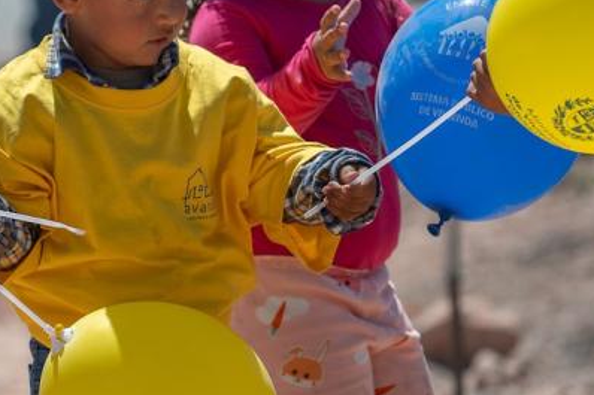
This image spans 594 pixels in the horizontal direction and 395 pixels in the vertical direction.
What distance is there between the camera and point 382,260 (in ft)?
24.6

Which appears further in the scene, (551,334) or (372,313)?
(551,334)

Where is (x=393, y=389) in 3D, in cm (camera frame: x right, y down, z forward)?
(17, 35, 760)

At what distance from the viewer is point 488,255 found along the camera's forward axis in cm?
1537

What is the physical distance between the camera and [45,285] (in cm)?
662

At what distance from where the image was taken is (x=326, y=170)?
649 cm

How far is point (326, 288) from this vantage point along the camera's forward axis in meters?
7.36

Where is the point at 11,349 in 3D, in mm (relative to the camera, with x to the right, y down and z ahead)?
(-941, 501, 13806)

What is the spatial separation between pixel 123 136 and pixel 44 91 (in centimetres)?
14

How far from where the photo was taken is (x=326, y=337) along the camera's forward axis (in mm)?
7311

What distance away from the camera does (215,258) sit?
666cm

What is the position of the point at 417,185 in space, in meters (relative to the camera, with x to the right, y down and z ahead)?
(0.20, -0.02, 7.13)

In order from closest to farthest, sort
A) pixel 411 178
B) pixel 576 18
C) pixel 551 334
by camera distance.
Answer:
pixel 576 18 < pixel 411 178 < pixel 551 334

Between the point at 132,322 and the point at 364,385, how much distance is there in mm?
1254

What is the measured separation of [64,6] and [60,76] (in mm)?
139

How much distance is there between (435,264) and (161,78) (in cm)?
865

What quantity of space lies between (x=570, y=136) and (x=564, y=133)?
1 centimetres

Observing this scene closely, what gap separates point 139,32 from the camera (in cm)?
651

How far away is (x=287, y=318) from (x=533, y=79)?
128 centimetres

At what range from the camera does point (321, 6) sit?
755cm

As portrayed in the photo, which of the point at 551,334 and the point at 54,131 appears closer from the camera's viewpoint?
the point at 54,131

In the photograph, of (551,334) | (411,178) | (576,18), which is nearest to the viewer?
(576,18)
